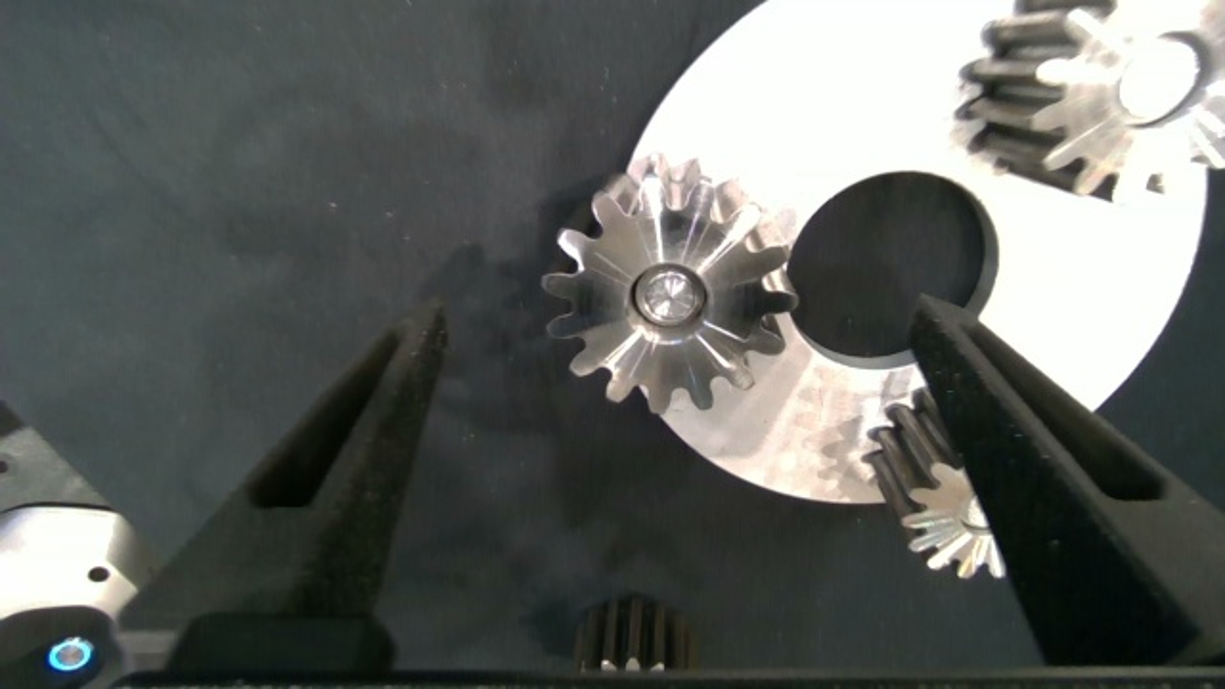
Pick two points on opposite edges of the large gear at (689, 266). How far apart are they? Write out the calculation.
Real span ≈ 4.2 cm
Edges: (610, 370), (744, 196)
Apparent span = sqrt((744 - 610)^2 + (370 - 196)^2) = 220 px
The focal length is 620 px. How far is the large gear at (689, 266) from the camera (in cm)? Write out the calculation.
Distance from the camera = focal length * real span / apparent span = 620 * 4.2 / 220 = 11.8 cm
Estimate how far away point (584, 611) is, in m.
0.21
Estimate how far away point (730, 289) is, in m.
0.12
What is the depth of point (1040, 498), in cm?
8.5
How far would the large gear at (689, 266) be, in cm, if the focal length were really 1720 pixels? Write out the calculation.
Distance from the camera = focal length * real span / apparent span = 1720 * 4.2 / 220 = 32.8 cm
